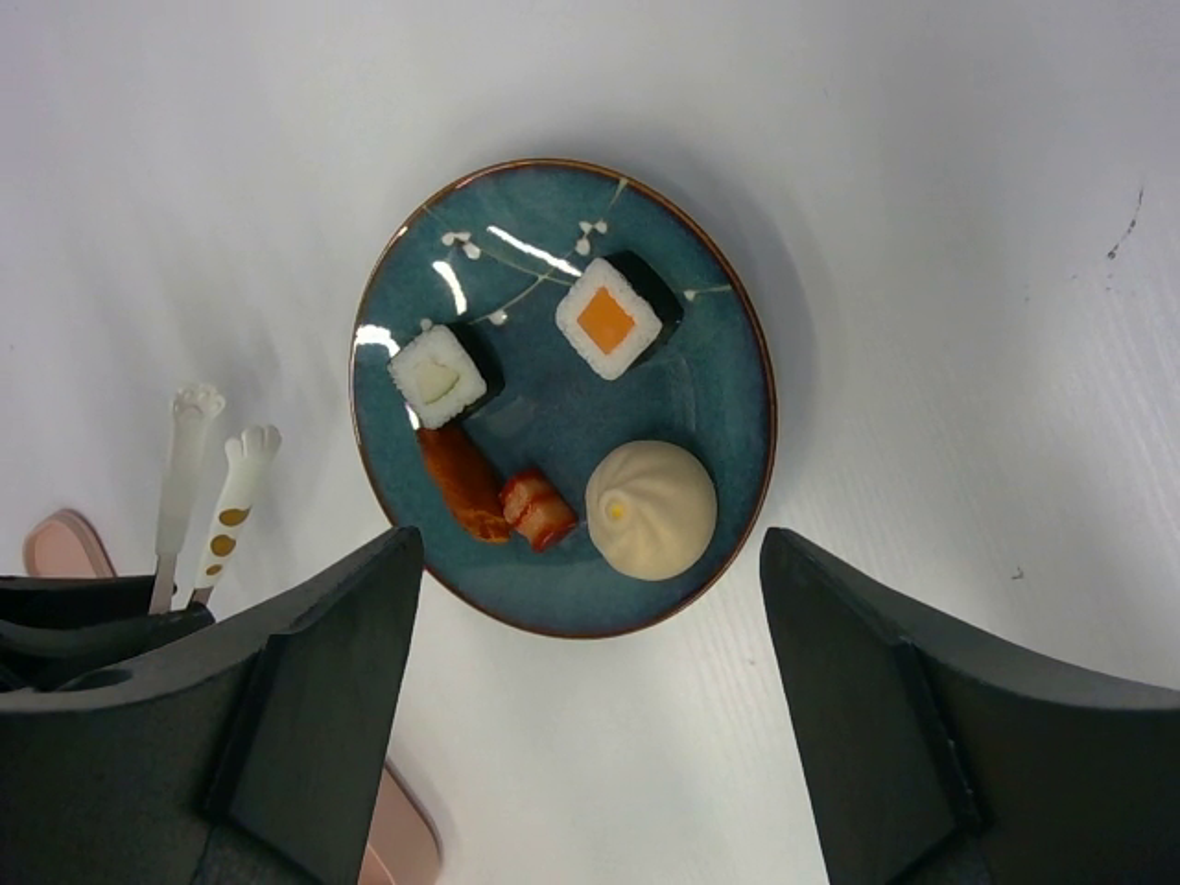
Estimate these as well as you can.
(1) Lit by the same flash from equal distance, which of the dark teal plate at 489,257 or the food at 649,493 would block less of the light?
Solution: the food
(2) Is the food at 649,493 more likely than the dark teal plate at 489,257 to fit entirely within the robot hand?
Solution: yes
